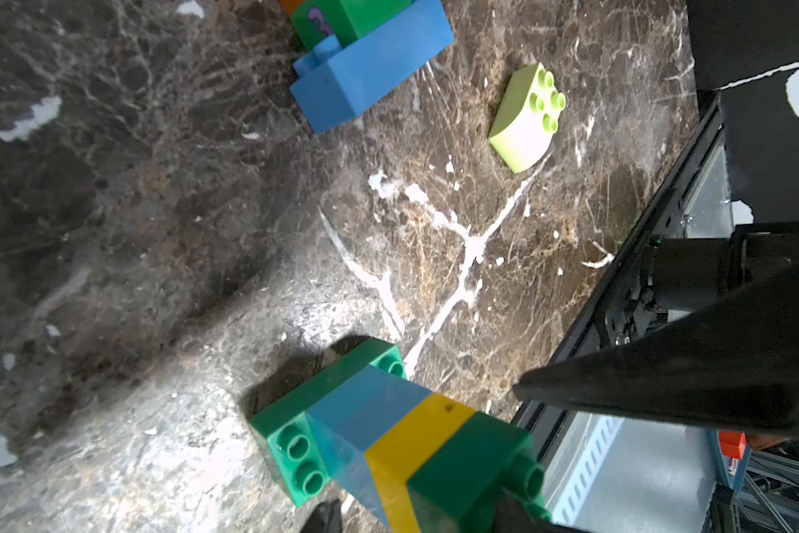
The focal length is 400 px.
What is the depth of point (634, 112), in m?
0.362
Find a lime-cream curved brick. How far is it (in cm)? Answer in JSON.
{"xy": [529, 116], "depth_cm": 22.8}
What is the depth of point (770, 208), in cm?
56.9
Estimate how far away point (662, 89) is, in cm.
40.1
